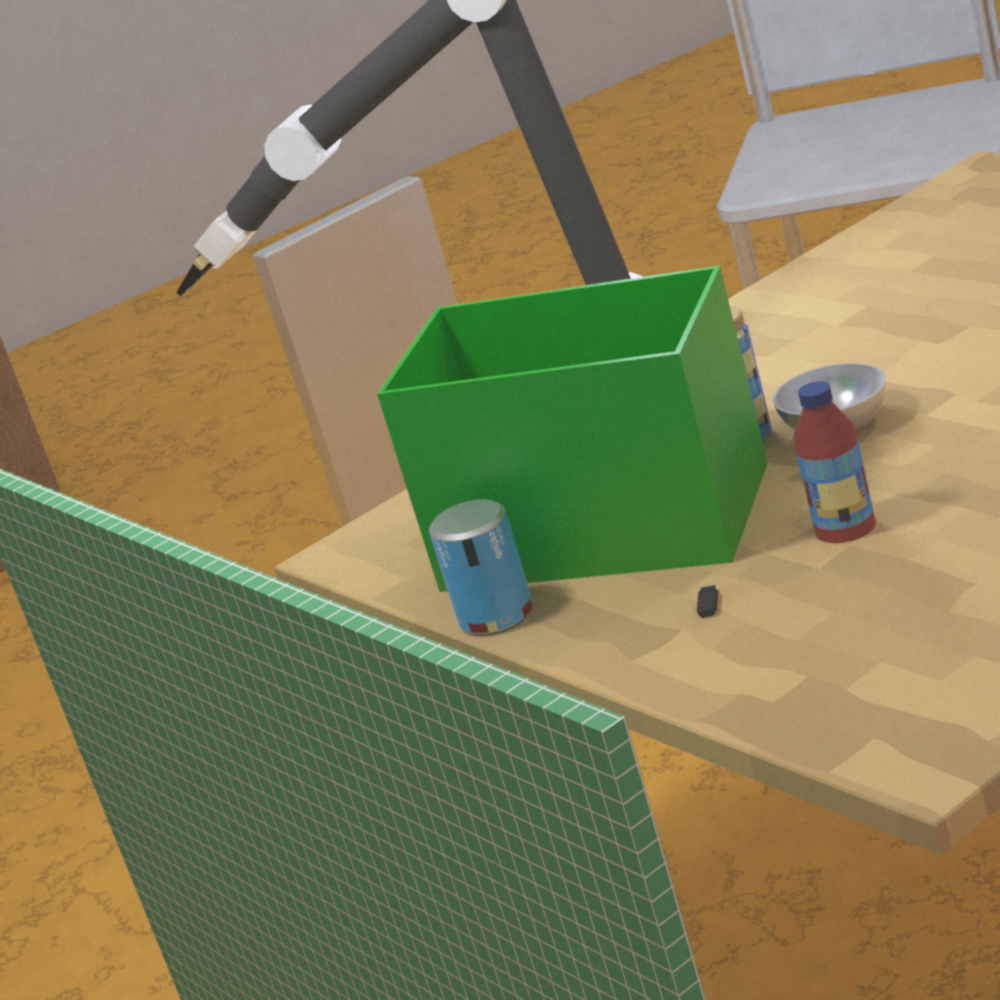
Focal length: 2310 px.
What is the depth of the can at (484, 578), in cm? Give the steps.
Actual span ≈ 12.6 cm
Endpoints: (462, 503), (500, 632)
Span in pixels = √((500 - 462)² + (632 - 503)²) = 134 px
Depth = focal length · actual span / span in pixels = 2310 · 12.6 / 134 = 217.2 cm
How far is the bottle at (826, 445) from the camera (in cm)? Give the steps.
Actual span ≈ 15.5 cm
Endpoints: (812, 382), (848, 541)
Span in pixels = √((848 - 812)² + (541 - 382)²) = 163 px
Depth = focal length · actual span / span in pixels = 2310 · 15.5 / 163 = 219.7 cm
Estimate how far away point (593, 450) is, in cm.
216.1
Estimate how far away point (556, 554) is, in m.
2.23
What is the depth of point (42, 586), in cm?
219.8
